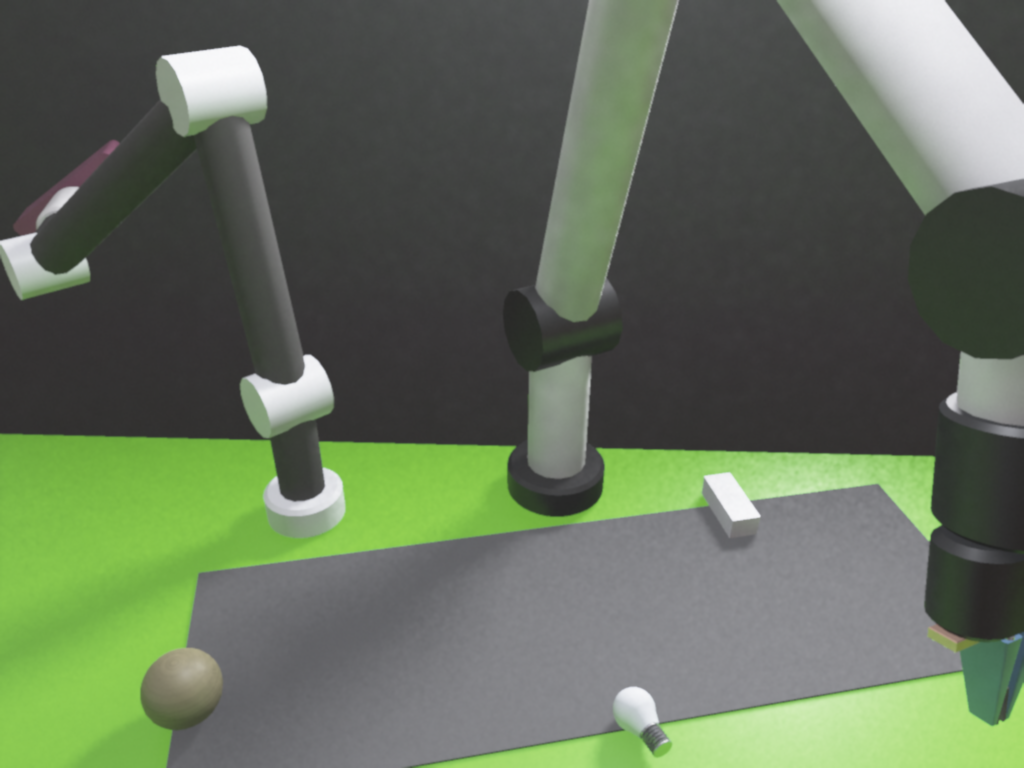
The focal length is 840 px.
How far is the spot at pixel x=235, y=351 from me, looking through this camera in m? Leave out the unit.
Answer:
1.181
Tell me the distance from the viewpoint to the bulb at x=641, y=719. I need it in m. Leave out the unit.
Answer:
0.596
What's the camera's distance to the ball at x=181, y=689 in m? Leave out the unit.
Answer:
0.587
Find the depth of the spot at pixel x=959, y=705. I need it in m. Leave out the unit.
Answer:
0.638
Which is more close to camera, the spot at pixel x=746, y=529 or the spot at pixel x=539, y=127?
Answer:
spot at pixel x=746, y=529
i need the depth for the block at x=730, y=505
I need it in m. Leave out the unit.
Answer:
0.796
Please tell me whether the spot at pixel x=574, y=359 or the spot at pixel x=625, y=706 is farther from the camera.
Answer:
spot at pixel x=574, y=359
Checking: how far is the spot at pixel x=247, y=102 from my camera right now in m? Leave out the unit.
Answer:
0.629
